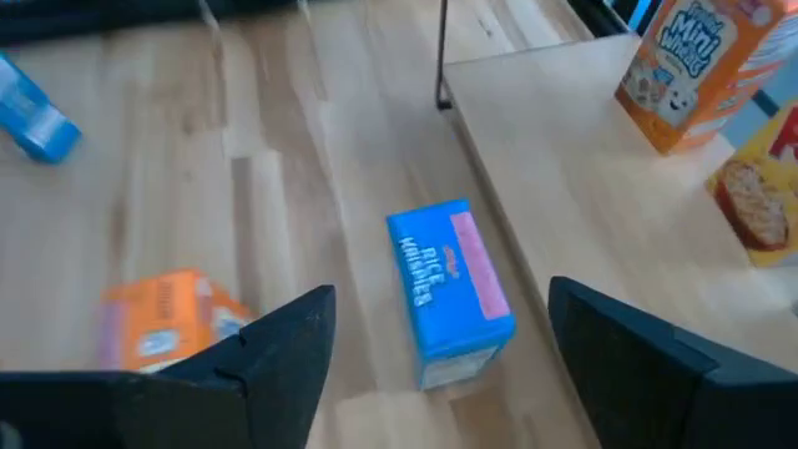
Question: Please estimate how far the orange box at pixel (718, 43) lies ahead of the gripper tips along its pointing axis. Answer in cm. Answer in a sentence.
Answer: In the pointing direction, the distance still to close between the jaws and the orange box at pixel (718, 43) is 17.3cm.

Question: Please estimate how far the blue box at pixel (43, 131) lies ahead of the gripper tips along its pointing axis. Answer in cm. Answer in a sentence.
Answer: In the pointing direction, the distance still to close between the jaws and the blue box at pixel (43, 131) is 26.5cm.

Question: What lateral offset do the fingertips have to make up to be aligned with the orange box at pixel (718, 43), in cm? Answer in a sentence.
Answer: Lining my fingers up with the orange box at pixel (718, 43) takes a sideways move of 18.1cm right.

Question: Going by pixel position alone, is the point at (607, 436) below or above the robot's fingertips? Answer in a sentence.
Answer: In the image, the point at (607, 436) is below the robot's fingertips.

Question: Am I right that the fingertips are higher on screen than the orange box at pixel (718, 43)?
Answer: No.

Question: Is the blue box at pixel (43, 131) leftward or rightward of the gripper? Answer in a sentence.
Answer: Aligning the TCP with the blue box at pixel (43, 131) requires a shift to the left.

